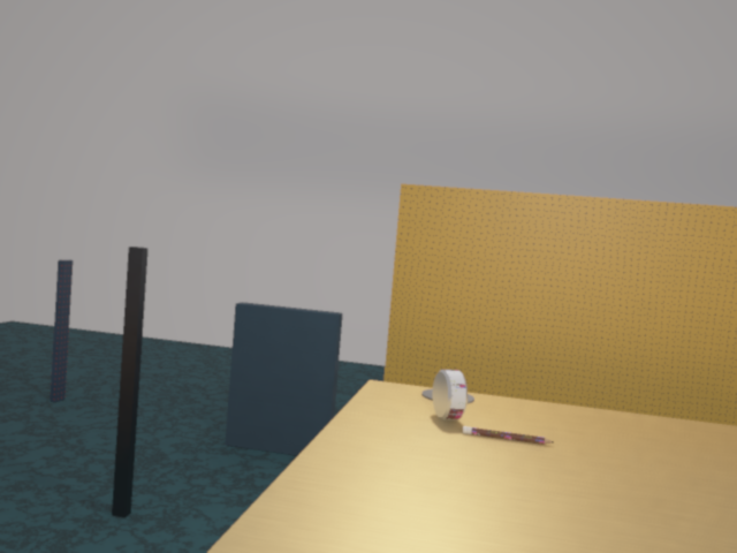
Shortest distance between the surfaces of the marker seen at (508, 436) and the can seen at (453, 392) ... 41 millimetres
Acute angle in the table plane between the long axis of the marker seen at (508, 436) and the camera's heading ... 79°
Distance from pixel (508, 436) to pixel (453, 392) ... 113 millimetres
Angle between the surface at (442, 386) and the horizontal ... 89°
